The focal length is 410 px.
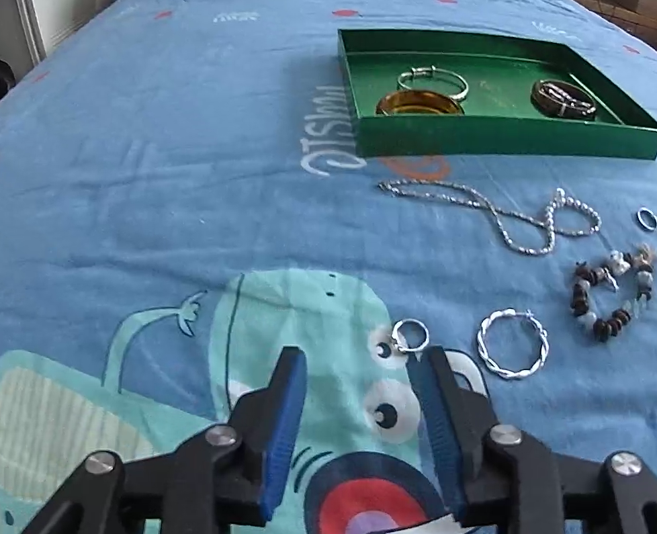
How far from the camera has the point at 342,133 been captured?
1.042 ft

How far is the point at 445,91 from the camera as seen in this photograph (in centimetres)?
36.6

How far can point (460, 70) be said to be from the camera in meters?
0.401

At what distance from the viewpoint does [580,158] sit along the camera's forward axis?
0.959ft

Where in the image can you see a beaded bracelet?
[615,293]

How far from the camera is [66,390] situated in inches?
7.63

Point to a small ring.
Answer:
[410, 334]

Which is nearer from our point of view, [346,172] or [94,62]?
[346,172]

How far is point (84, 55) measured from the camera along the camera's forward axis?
0.573m

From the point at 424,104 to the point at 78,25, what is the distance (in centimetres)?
151.4

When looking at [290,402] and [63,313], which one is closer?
[290,402]

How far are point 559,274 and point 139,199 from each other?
0.294 metres

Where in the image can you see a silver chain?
(500, 215)

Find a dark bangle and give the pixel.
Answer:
[564, 100]

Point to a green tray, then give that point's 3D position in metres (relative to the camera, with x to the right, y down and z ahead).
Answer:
(504, 142), at (0.134, -0.095, 0.287)

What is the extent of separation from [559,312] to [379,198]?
135 millimetres

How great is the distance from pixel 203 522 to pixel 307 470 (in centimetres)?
12.7

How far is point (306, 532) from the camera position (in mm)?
154

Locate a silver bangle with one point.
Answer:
(432,83)

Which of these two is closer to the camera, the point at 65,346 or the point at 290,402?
the point at 290,402

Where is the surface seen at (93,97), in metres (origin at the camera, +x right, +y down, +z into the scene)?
(-0.298, -0.205, 0.424)

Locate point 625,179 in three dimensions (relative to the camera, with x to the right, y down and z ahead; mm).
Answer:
(248, -72, 275)

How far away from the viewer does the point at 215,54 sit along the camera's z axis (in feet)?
1.518
